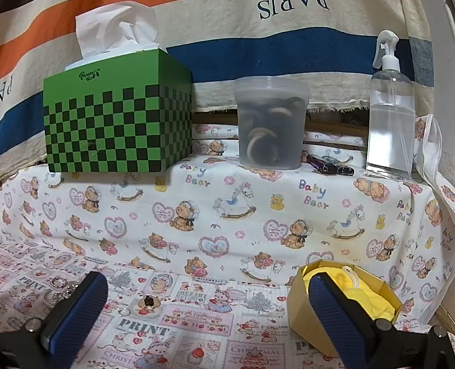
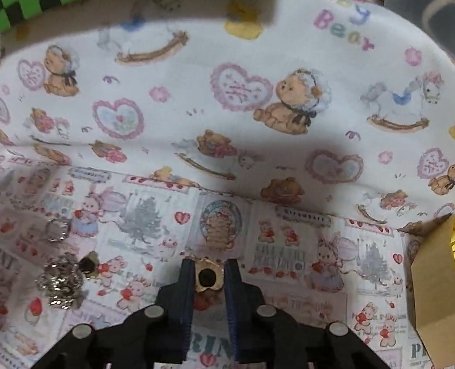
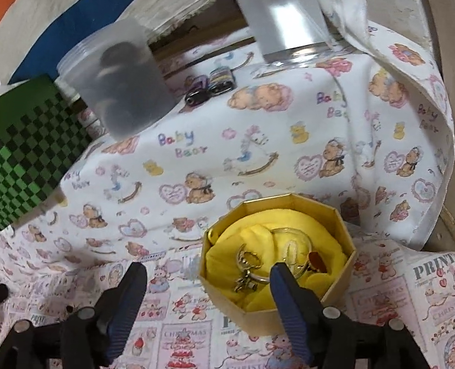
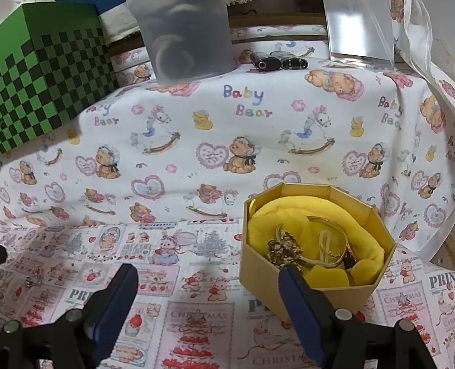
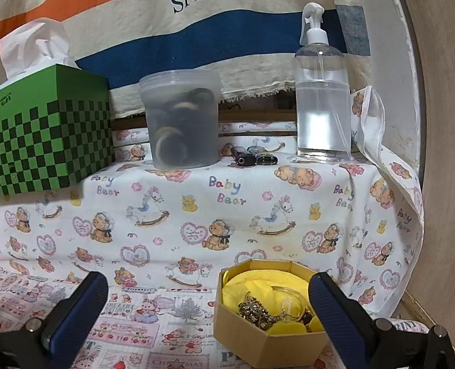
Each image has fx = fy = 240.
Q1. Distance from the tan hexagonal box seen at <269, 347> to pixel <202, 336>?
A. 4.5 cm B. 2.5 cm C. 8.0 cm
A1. C

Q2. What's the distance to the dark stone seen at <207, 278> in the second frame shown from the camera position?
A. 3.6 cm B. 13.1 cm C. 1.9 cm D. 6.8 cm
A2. B

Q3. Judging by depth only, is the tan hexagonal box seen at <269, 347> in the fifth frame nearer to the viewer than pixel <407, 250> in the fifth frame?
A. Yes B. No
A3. A

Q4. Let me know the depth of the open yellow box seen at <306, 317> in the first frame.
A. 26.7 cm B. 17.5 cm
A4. B

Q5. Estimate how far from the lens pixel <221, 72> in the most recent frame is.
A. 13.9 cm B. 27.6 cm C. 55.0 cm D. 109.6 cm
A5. B

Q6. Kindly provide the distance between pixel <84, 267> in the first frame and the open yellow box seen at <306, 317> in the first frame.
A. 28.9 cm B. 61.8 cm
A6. A

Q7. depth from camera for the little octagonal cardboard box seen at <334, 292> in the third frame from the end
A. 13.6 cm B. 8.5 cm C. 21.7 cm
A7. A

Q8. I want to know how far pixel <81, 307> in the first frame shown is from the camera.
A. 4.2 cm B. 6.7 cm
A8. B

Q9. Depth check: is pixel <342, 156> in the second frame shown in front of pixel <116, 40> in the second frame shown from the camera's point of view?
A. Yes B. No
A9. B

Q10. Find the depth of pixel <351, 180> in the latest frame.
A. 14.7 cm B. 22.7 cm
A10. B

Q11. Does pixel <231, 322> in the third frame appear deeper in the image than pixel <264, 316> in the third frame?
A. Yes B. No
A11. A

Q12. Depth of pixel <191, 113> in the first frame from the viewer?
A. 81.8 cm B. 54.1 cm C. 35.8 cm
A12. C

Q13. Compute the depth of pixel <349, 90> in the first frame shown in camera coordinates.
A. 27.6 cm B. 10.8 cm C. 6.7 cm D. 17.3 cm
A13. A

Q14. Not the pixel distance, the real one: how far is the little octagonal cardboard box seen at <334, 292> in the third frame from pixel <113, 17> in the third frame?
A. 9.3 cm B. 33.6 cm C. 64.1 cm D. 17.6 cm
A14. B

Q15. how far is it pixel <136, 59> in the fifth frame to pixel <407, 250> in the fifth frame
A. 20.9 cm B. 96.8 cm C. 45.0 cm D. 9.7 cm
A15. C

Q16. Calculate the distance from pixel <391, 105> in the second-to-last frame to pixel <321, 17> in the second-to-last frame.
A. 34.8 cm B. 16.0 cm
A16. B

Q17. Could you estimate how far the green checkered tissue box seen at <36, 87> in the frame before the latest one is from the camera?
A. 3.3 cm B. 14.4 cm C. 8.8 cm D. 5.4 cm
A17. B

